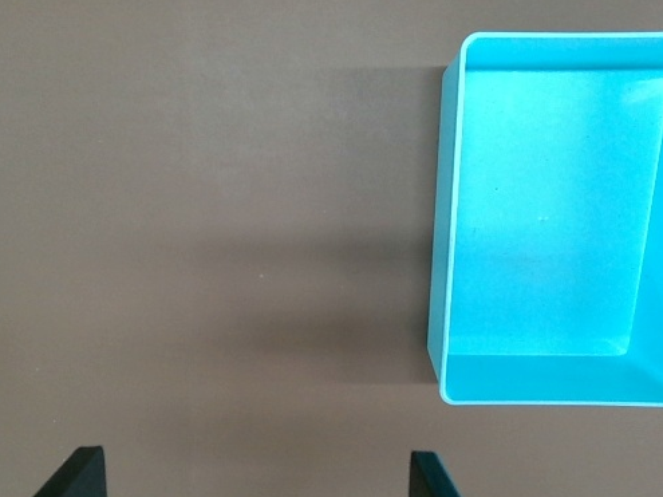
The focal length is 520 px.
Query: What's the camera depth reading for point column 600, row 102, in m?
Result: 0.536 m
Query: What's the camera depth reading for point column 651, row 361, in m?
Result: 0.542 m
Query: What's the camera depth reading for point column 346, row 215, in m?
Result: 0.548 m
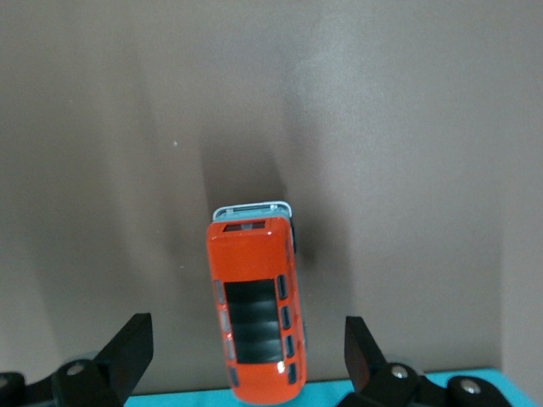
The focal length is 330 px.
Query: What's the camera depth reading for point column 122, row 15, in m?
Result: 0.199 m
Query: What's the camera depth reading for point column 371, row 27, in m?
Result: 0.194 m
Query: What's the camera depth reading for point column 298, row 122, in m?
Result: 0.207 m
